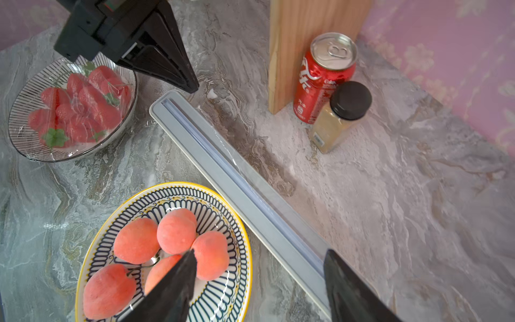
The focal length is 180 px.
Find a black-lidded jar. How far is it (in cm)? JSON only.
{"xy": [346, 109], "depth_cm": 19.8}
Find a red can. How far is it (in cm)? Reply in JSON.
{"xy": [328, 67], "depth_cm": 20.6}
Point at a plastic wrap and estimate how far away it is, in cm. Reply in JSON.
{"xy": [72, 106], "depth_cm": 28.3}
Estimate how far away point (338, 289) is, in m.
0.08
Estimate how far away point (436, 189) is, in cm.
27.1
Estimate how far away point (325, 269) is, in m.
0.09
